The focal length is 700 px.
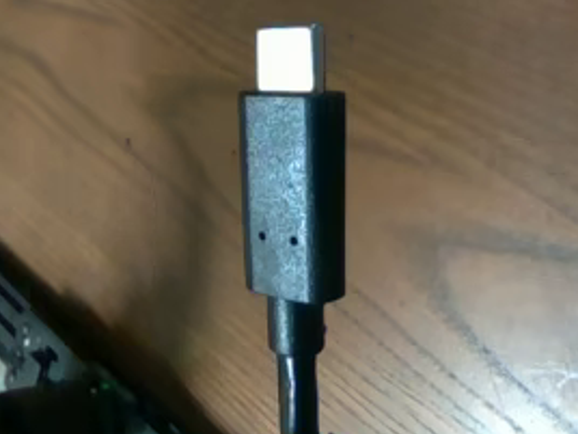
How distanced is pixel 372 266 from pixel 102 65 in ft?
0.816

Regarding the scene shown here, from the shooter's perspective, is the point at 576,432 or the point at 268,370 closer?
the point at 576,432

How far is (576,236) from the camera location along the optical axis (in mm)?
284

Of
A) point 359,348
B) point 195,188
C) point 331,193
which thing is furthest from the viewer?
point 195,188

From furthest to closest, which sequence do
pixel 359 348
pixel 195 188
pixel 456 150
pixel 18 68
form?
pixel 18 68 → pixel 195 188 → pixel 359 348 → pixel 456 150

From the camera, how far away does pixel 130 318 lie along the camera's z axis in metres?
0.452

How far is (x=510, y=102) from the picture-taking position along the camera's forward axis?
30.4 centimetres

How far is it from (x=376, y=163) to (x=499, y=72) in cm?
7.1

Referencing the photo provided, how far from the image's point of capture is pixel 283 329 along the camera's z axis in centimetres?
8.5

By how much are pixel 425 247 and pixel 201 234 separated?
0.145 meters

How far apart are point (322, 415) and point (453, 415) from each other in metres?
0.073

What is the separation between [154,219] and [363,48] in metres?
0.173

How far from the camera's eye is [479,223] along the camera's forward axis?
310 mm

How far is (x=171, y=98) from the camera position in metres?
0.435

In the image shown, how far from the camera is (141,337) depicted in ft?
1.460

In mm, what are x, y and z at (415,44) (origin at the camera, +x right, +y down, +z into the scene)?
(59, -81, 333)

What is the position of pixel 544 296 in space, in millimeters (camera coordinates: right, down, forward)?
(106, 33, 291)

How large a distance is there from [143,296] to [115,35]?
0.573 ft

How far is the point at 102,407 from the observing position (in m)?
0.415

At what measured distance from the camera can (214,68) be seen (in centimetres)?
41.2

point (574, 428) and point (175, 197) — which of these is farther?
point (175, 197)

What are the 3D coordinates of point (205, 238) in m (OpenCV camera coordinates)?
(-0.049, 0.013, 0.412)

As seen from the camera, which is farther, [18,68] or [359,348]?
[18,68]
